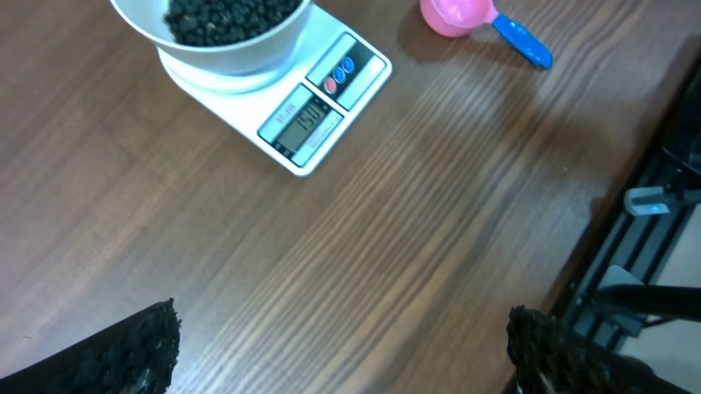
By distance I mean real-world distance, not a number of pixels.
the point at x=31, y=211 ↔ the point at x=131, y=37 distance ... 19.5 cm
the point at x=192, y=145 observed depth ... 34.4 cm
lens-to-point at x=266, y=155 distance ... 34.6 cm
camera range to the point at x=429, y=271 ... 33.1 cm
